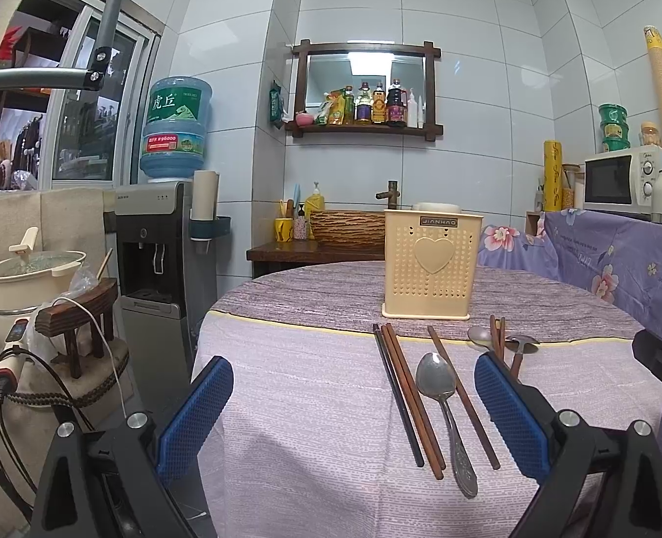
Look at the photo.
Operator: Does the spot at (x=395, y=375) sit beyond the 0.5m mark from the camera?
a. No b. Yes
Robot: a. No
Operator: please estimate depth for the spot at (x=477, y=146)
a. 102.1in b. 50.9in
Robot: b. 50.9in
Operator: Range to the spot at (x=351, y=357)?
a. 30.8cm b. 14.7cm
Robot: a. 30.8cm
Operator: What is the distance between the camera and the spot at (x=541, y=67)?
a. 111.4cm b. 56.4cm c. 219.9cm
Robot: a. 111.4cm
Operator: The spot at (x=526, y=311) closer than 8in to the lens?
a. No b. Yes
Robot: a. No
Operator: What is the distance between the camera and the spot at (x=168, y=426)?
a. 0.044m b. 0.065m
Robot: b. 0.065m
